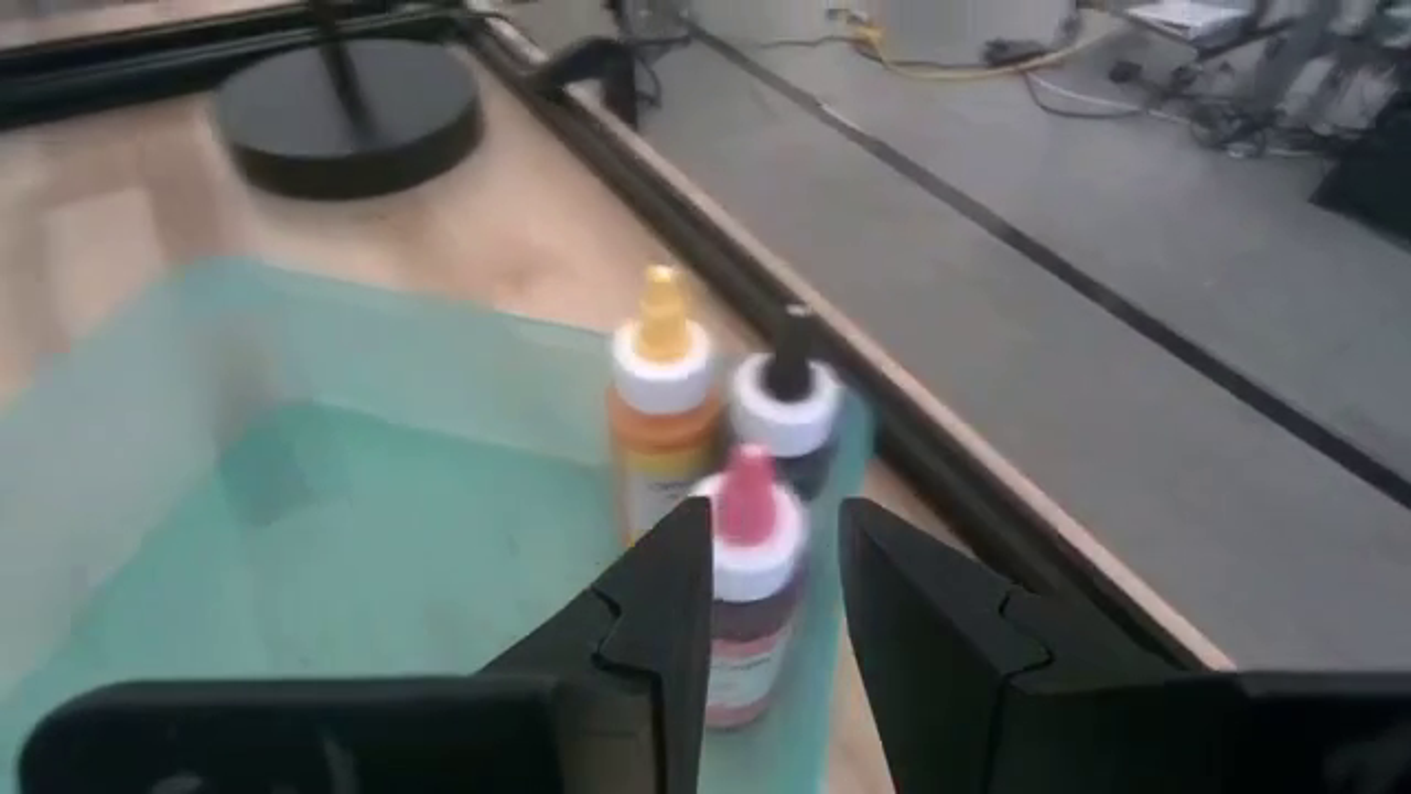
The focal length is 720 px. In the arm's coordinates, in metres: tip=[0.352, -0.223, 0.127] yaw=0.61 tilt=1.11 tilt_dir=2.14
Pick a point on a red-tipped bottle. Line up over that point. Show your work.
Red-tipped bottle: at (757, 508)
Going straight down, the gripper lands at: (706, 781)
Gap right in the image ≈ 0.002 m
Gap up in the image ≈ 0.025 m
Image right, in the arm's axes = (cos(yaw), sin(yaw)) = (cos(0.61), sin(0.61)) = (0.820, 0.573)
Image up, in the arm's axes = (-sin(yaw), cos(yaw)) = (-0.573, 0.820)
Move = gap right × image right + gap up × image up = 0.002 × (0.820, 0.573) + 0.025 × (-0.573, 0.820) = (-0.013, 0.022) m
New position = tip + move = (0.352, -0.223) + (-0.013, 0.022) = (0.339, -0.201) m
Length of the move = √((-0.013)² + 0.022²) = 0.026 m
Lined up already (within 0.02 m)? 0.026 ≥ 0.02, so no
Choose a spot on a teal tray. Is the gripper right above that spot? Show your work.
Teal tray: at (305, 477)
Going straight down, the gripper lands at: (706, 781)
Gap right in the image ≈ -0.156 m
Gap up in the image ≈ 0.105 m
Image right, in the arm's axes = (cos(yaw), sin(yaw)) = (cos(0.61), sin(0.61)) = (0.820, 0.573)
Image up, in the arm's axes = (-sin(yaw), cos(yaw)) = (-0.573, 0.820)
Move = gap right × image right + gap up × image up = -0.156 × (0.820, 0.573) + 0.105 × (-0.573, 0.820) = (-0.188, -0.003) m
New position = tip + move = (0.352, -0.223) + (-0.188, -0.003) = (0.164, -0.226) m
Length of the move = √((-0.188)² + (-0.003)²) = 0.188 m
Lined up (within 0.02 m)? 0.188 ≥ 0.02, so no
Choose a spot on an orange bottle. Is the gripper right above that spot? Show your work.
Orange bottle: at (664, 395)
Going straight down, the gripper lands at: (706, 781)
Gap right in the image ≈ -0.018 m
Gap up in the image ≈ 0.071 m
Image right, in the arm's axes = (cos(yaw), sin(yaw)) = (cos(0.61), sin(0.61)) = (0.820, 0.573)
Image up, in the arm's axes = (-sin(yaw), cos(yaw)) = (-0.573, 0.820)
Move = gap right × image right + gap up × image up = -0.018 × (0.820, 0.573) + 0.071 × (-0.573, 0.820) = (-0.055, 0.048) m
New position = tip + move = (0.352, -0.223) + (-0.055, 0.048) = (0.297, -0.175) m
Length of the move = √((-0.055)² + 0.048²) = 0.073 m
Lined up (within 0.02 m)? 0.073 ≥ 0.02, so no
